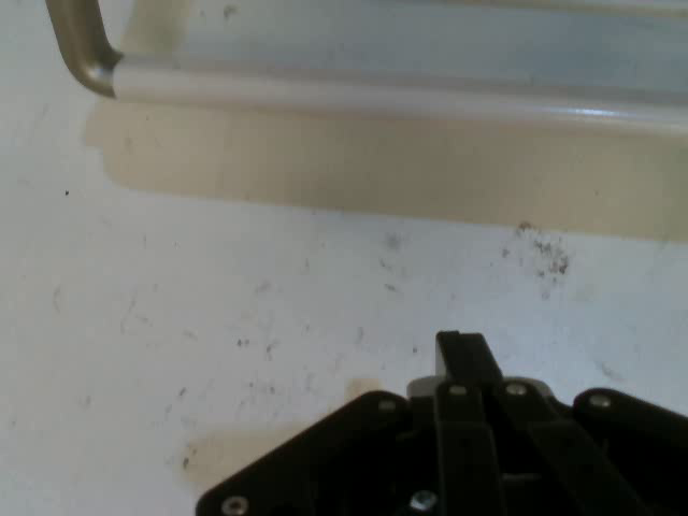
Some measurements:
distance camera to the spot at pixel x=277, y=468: 111 millimetres
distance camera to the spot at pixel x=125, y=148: 376 millimetres
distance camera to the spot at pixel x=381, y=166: 364 millimetres
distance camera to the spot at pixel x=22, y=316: 359 millimetres
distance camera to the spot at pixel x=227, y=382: 344 millimetres
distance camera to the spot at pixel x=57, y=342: 355 millimetres
